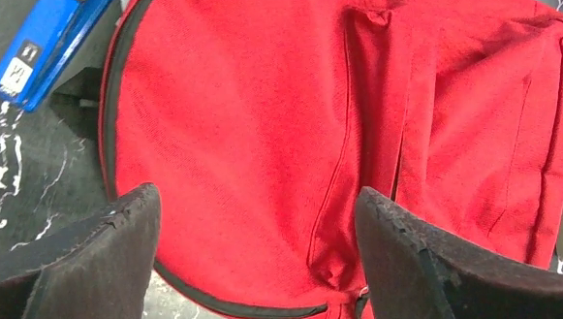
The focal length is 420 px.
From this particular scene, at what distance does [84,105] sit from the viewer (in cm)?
31.4

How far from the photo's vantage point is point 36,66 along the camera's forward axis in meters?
0.269

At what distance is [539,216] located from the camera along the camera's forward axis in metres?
0.397

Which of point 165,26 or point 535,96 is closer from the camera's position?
point 165,26

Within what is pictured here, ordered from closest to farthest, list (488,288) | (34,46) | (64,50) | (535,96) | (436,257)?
1. (488,288)
2. (436,257)
3. (34,46)
4. (64,50)
5. (535,96)

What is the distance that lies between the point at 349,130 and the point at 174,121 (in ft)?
0.420

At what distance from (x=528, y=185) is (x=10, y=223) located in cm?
43.8

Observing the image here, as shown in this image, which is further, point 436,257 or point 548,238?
point 548,238

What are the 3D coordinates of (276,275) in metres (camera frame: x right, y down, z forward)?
(-0.004, 0.089, 0.326)

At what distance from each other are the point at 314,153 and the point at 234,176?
2.48 inches

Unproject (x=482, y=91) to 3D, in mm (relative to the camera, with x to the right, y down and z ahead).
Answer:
(152, -52, 323)

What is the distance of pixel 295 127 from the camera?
0.329 m

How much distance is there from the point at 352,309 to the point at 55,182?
26.0 cm

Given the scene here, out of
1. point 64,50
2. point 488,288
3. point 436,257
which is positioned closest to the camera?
point 488,288

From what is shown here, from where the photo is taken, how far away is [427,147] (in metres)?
0.307

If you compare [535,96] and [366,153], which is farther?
[535,96]

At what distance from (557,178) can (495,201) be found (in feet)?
0.224

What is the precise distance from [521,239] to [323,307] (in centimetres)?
20.1

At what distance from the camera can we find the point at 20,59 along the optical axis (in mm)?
266

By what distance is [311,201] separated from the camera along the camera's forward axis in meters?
0.328

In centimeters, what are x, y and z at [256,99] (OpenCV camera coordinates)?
(-1.9, -4.6, 31.6)

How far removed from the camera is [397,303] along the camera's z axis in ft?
0.352

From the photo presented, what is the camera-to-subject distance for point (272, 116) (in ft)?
1.058
